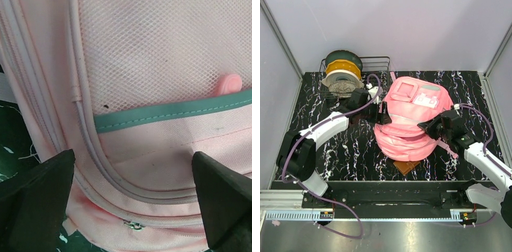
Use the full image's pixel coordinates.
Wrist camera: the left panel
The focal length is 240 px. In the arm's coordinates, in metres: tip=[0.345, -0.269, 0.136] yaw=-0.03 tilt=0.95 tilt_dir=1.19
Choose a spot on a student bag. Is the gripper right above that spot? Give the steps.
Student bag: pixel (183, 57)
Going straight down, the gripper lands at: (132, 157)
Gap right in the picture ≈ 0.019 m
Gap up in the picture ≈ 0.059 m
Picture right, in the arm's axes = (cos(yaw), sin(yaw)) = (cos(-0.03), sin(-0.03)) = (1.000, -0.030)
Picture up, in the arm's axes = (-sin(yaw), cos(yaw)) = (0.030, 1.000)
Move = gap right · picture right + gap up · picture up = 0.019 · (1.000, -0.030) + 0.059 · (0.030, 1.000) = (0.021, 0.058) m
New position = tip + move = (0.345, -0.269) + (0.021, 0.058) = (0.366, -0.211) m
Distance to move = √(0.021² + 0.058²) = 0.062 m
Lined up (within 0.02 m)? 0.062 ≥ 0.02, so no
